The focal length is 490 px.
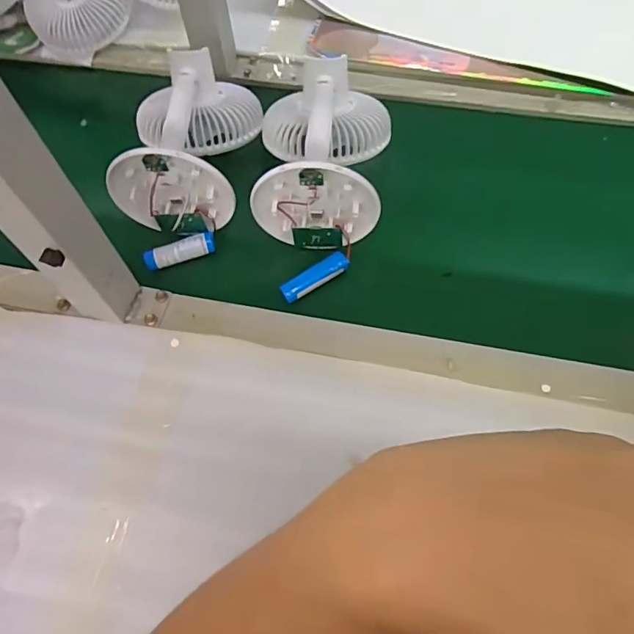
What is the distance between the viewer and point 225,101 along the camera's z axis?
1.654ft

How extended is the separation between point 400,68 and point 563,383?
397mm

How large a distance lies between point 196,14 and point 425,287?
425mm

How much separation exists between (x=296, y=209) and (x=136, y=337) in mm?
183

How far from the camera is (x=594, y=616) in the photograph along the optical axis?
4.89 inches

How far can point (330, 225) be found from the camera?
0.446 meters

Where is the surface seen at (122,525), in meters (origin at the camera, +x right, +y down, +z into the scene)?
(-0.140, 0.150, 0.352)

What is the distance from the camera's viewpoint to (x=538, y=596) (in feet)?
0.416

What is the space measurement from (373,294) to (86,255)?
0.402 meters

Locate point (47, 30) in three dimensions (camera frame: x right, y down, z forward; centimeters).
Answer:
(-33.2, -35.2, 60.0)

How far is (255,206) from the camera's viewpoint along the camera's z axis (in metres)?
0.430

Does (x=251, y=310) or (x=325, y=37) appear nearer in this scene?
(x=251, y=310)

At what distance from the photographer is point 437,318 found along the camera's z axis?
26.26 inches

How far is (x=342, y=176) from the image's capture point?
15.60 inches

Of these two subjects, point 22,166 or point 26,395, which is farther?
point 26,395

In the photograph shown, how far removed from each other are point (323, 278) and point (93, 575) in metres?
0.288

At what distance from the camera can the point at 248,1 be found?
779mm

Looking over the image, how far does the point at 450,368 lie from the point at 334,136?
23.8 cm

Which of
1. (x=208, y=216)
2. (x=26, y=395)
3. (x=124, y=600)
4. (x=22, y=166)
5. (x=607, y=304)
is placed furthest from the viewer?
(x=607, y=304)

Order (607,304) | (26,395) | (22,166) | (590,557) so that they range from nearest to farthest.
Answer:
(590,557) → (22,166) → (26,395) → (607,304)

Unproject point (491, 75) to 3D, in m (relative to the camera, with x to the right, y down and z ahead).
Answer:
(0.199, -0.276, 0.557)

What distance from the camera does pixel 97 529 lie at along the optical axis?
351mm

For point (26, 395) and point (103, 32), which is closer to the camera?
point (26, 395)
